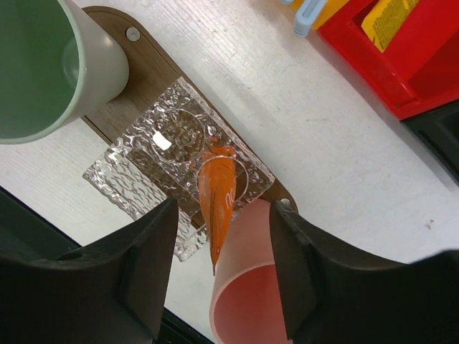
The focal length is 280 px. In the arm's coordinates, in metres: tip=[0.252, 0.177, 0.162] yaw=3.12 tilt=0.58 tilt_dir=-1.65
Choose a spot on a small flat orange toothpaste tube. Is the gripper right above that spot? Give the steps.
Small flat orange toothpaste tube: pixel (216, 204)
Going straight down, the gripper lands at: (221, 191)
Offset right in the picture ≈ -0.003 m
Offset up in the picture ≈ -0.006 m
Picture right, in the arm's axes = (cos(yaw), sin(yaw)) = (cos(3.12), sin(3.12)) = (-1.000, 0.022)
Picture up, in the arm's axes = (-sin(yaw), cos(yaw)) = (-0.022, -1.000)
Move = offset right * picture right + offset up * picture up = -0.003 * (-1.000, 0.022) + (-0.006) * (-0.022, -1.000) = (0.003, 0.006) m
Goal = tip + move = (0.252, 0.177) + (0.003, 0.006) = (0.255, 0.183) m
Length of the move = sqrt(0.003^2 + 0.006^2) = 0.007 m
Lined up (within 0.02 m)? 0.007 < 0.02, so yes
